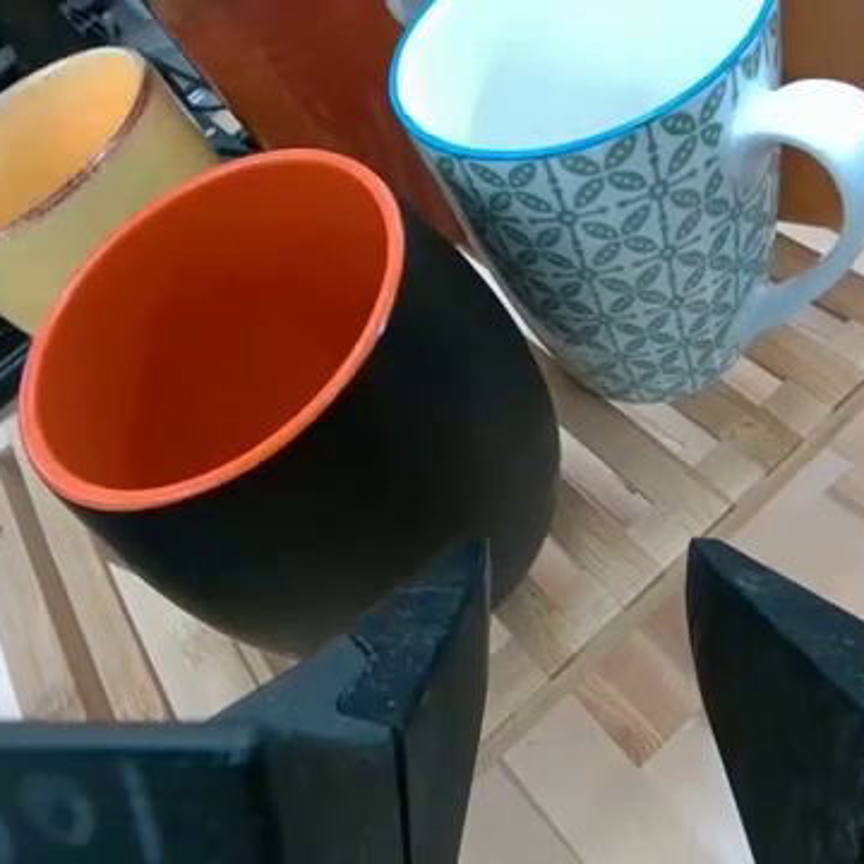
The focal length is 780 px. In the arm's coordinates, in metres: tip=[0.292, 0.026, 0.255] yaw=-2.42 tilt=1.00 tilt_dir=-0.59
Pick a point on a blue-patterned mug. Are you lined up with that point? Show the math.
Blue-patterned mug: at (606, 193)
Going straight down, the gripper lands at: (788, 825)
Offset right in the image ≈ 0.006 m (measured parallel to the ground, though from here the point appears left of the landing spot)
Offset up in the image ≈ 0.081 m
Image right, in the arm's axes = (cos(yaw), sin(yaw)) = (cos(-2.42), sin(-2.42)) = (-0.751, -0.661)
Image up, in the arm's axes = (-sin(yaw), cos(yaw)) = (0.661, -0.751)
Move = offset right * image right + offset up * image up = 0.006 * (-0.751, -0.661) + 0.081 * (0.661, -0.751) = (0.049, -0.065) m
New position = tip + move = (0.292, 0.026) + (0.049, -0.065) = (0.341, -0.039) m
Distance to move = sqrt(0.049^2 + (-0.065)^2) = 0.081 m
Lined up (within 0.02 m)? 0.081 >= 0.02, so no
